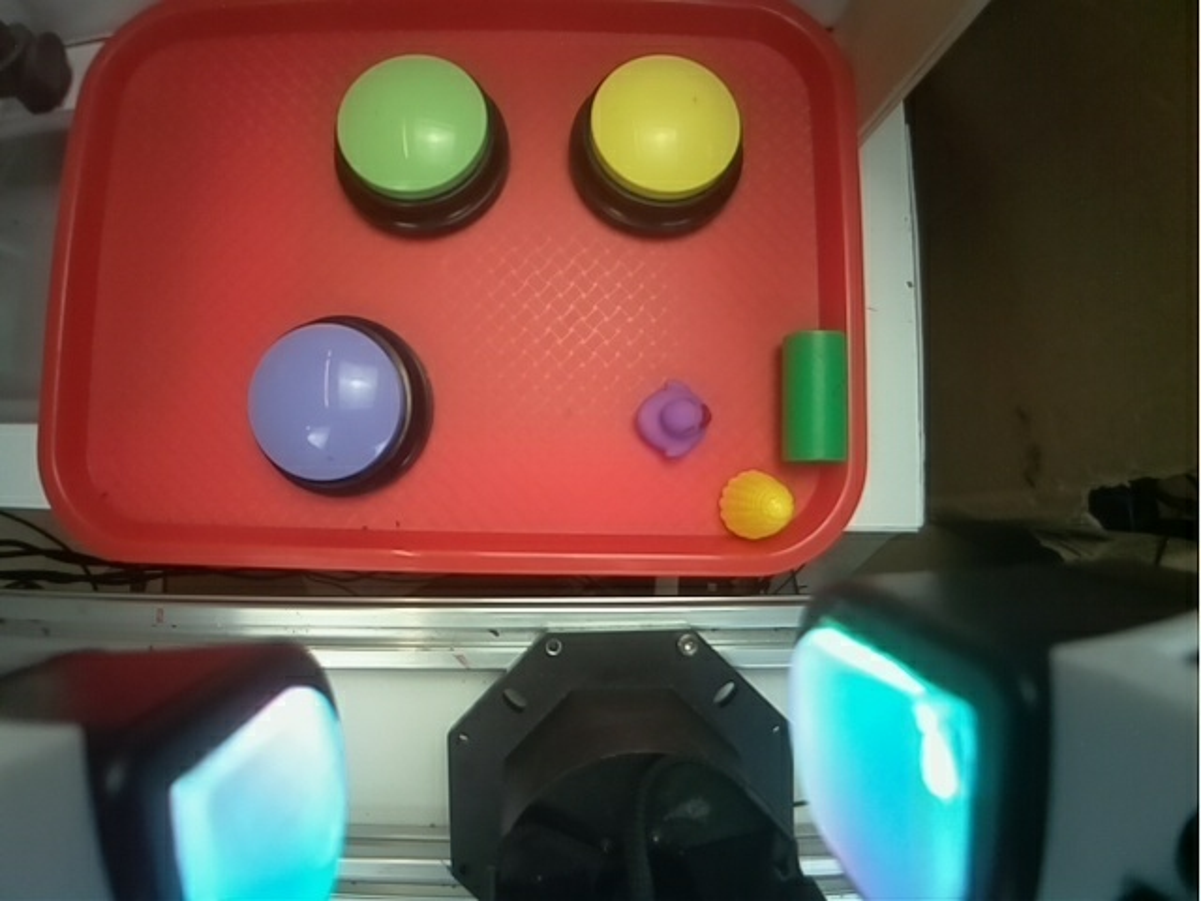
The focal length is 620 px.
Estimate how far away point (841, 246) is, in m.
0.300
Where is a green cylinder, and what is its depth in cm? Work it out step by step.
Position in the image: (815, 397)
Endpoints: (815, 331), (815, 462)
Span in the image = 462 - 331 = 131 px
Real span ≈ 6.1 cm
Distance from the camera = focal length · real span / span in the image = 620 · 6.1 / 131 = 28.9 cm
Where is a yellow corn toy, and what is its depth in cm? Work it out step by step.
Position in the image: (757, 503)
Endpoints: (719, 504), (794, 504)
Span in the image = 794 - 719 = 75 px
Real span ≈ 3.5 cm
Distance from the camera = focal length · real span / span in the image = 620 · 3.5 / 75 = 28.9 cm
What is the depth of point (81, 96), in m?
0.297
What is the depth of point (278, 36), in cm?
31.5
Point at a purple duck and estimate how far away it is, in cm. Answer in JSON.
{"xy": [670, 415], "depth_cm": 28.6}
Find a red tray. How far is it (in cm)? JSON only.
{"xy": [169, 507], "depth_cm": 29.9}
